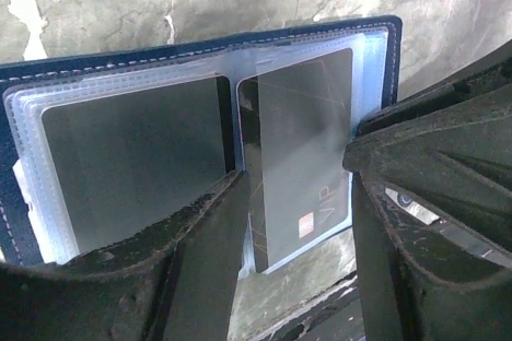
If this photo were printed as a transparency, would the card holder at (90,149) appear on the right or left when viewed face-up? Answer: left
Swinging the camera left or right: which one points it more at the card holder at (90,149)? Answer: left
